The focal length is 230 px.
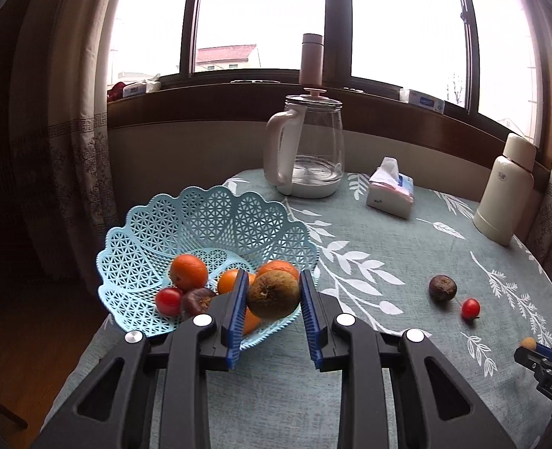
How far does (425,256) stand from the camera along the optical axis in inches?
11.63

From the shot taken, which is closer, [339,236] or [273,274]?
[273,274]

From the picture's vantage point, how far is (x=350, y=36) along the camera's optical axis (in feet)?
1.78

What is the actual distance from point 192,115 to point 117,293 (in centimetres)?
62.2

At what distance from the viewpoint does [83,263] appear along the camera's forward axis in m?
0.80

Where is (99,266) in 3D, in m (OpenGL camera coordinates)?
(-0.160, -0.039, -0.162)

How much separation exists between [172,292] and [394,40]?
92.7 centimetres

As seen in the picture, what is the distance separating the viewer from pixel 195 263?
0.676ft

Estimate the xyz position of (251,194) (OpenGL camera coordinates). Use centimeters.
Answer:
(-3.1, 3.7, -28.8)

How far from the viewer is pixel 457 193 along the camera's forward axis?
0.58 metres

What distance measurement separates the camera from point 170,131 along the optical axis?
2.162ft

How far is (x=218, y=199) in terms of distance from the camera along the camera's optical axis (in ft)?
0.95

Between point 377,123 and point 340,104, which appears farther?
point 377,123

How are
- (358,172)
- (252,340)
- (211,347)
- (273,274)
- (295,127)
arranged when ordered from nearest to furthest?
(211,347) < (273,274) < (252,340) < (295,127) < (358,172)

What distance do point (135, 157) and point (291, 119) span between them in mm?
671

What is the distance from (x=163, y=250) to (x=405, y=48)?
91.5 centimetres

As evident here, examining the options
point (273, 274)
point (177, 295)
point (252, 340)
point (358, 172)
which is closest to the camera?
point (273, 274)

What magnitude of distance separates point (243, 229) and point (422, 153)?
59.2 centimetres

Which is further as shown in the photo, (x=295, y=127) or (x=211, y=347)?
(x=295, y=127)

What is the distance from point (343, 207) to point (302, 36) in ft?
1.64

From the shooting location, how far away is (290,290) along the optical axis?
10.8 centimetres

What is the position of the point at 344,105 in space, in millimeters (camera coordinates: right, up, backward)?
(189, 324, -548)

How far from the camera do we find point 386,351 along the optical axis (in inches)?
2.55
